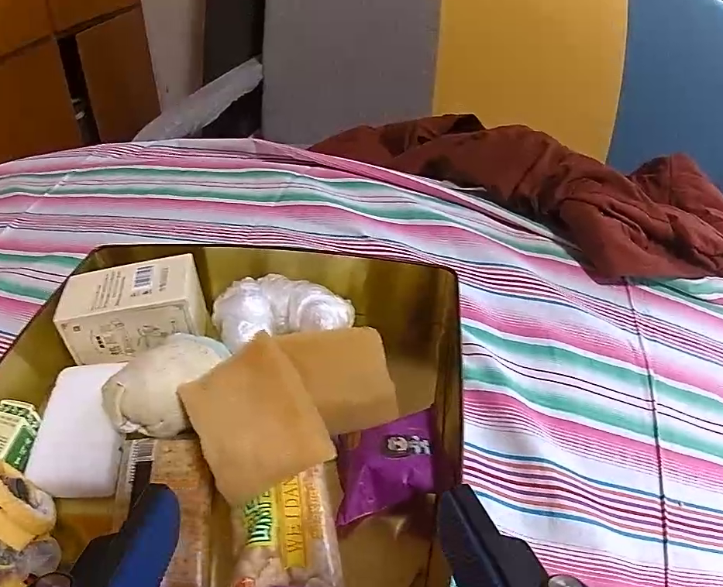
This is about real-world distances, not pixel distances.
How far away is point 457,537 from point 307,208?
0.394 metres

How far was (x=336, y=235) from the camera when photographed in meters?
0.423

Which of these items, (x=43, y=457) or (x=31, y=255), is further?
(x=31, y=255)

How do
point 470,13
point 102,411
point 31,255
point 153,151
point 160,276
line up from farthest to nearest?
point 470,13 > point 153,151 > point 31,255 > point 160,276 > point 102,411

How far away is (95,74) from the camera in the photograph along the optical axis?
103.2 cm

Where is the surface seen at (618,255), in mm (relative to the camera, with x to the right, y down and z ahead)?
(229, -41, 379)

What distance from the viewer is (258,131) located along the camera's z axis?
1061 millimetres

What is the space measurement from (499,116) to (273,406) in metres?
0.881

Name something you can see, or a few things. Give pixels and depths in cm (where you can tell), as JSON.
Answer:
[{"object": "cream carton", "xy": [132, 306], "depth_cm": 27.9}, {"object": "dark red garment", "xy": [613, 201], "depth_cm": 40.3}, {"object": "gold tin", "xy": [446, 317]}, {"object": "striped cloth", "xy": [667, 379], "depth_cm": 31.3}, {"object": "white block", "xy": [78, 434], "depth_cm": 23.5}, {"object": "pale cloth pouch", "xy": [156, 391], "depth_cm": 23.0}]

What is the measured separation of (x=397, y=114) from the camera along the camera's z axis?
3.159 feet

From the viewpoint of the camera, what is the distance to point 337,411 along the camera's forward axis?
0.244 m

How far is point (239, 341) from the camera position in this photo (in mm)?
281

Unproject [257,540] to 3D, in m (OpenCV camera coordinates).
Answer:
(-0.045, 0.110, 0.188)

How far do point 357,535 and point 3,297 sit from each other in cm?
39.6

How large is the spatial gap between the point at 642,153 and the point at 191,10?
4.084 ft

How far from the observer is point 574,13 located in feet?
2.495

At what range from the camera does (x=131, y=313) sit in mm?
281

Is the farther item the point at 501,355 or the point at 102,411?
the point at 501,355
